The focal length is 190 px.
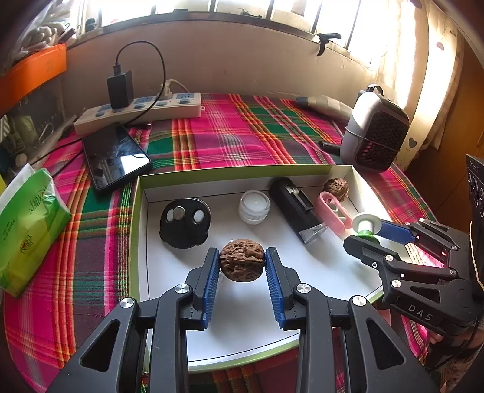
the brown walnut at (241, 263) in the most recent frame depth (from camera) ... 10.9 cm.
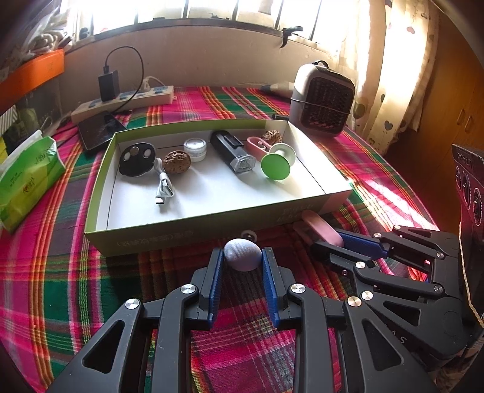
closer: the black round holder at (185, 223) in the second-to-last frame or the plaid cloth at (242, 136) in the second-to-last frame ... The black round holder.
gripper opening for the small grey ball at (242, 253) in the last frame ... 2.4 cm.
